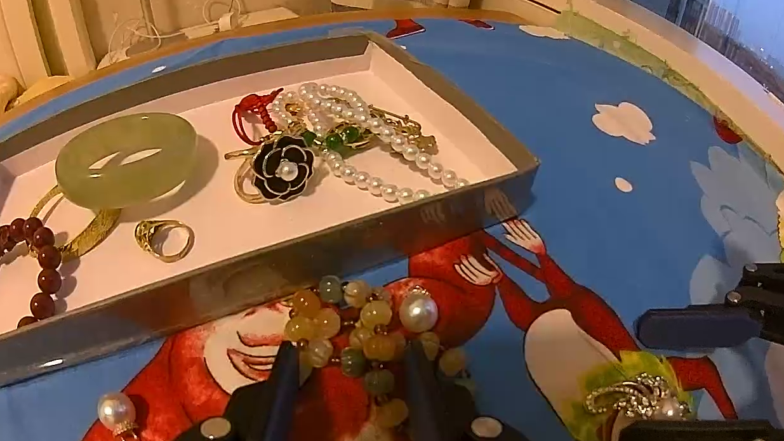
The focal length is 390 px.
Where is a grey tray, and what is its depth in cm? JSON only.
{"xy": [98, 340], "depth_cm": 11.5}
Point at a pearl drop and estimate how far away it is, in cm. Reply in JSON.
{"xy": [418, 310], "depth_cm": 13.1}
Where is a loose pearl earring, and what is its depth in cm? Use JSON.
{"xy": [115, 410], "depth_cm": 10.3}
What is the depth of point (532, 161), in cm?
15.3
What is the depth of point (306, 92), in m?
0.20
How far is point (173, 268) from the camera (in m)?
0.15
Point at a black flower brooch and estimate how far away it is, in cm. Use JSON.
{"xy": [283, 169], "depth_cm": 15.9}
